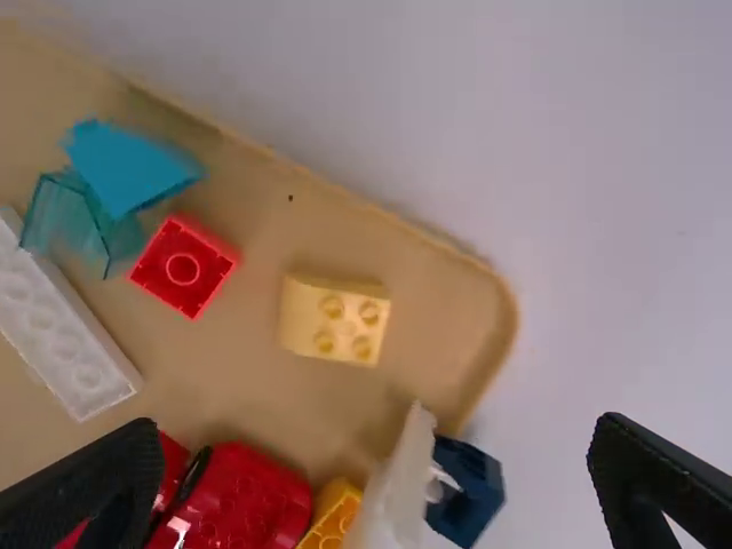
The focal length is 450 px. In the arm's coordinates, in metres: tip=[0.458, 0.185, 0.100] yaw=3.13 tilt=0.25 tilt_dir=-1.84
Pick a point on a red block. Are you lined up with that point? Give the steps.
Red block: at (185, 267)
Spot straight below the gripper: (361, 307)
Gap right in the picture: about -0.072 m
Gap up in the picture: about 0.020 m
Picture right, in the arm's axes = (cos(yaw), sin(yaw)) = (cos(3.13), sin(3.13)) = (-1.000, 0.012)
Picture up, in the arm's axes = (-sin(yaw), cos(yaw)) = (-0.012, -1.000)
Move = gap right * picture right + gap up * picture up = -0.072 * (-1.000, 0.012) + 0.020 * (-0.012, -1.000) = (0.072, -0.021) m
Target = tip + move = (0.458, 0.185) + (0.072, -0.021) = (0.530, 0.164) m
Distance to move = sqrt(0.072^2 + (-0.021)^2) = 0.075 m
Lined up (within 0.02 m)? 0.075 >= 0.02, so no
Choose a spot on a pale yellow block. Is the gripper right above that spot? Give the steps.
Pale yellow block: at (334, 321)
Spot straight below the gripper: (361, 307)
Gap right in the picture: about -0.012 m
Gap up in the picture: about -0.006 m
Picture right, in the arm's axes = (cos(yaw), sin(yaw)) = (cos(3.13), sin(3.13)) = (-1.000, 0.012)
Picture up, in the arm's axes = (-sin(yaw), cos(yaw)) = (-0.012, -1.000)
Move = gap right * picture right + gap up * picture up = -0.012 * (-1.000, 0.012) + (-0.006) * (-0.012, -1.000) = (0.012, 0.006) m
Target = tip + move = (0.458, 0.185) + (0.012, 0.006) = (0.470, 0.191) m
Distance to move = sqrt(0.012^2 + 0.006^2) = 0.013 m
Lined up (within 0.02 m)? 0.013 < 0.02, so yes
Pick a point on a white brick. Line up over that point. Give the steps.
White brick: at (63, 332)
Spot straight below the gripper: (361, 307)
Gap right in the picture: about -0.132 m
Gap up in the picture: about -0.010 m
Picture right, in the arm's axes = (cos(yaw), sin(yaw)) = (cos(3.13), sin(3.13)) = (-1.000, 0.012)
Picture up, in the arm's axes = (-sin(yaw), cos(yaw)) = (-0.012, -1.000)
Move = gap right * picture right + gap up * picture up = -0.132 * (-1.000, 0.012) + (-0.010) * (-0.012, -1.000) = (0.132, 0.008) m
Target = tip + move = (0.458, 0.185) + (0.132, 0.008) = (0.590, 0.193) m
Distance to move = sqrt(0.132^2 + 0.008^2) = 0.132 m
Lined up before the move (within 0.02 m)? 0.132 >= 0.02, so no
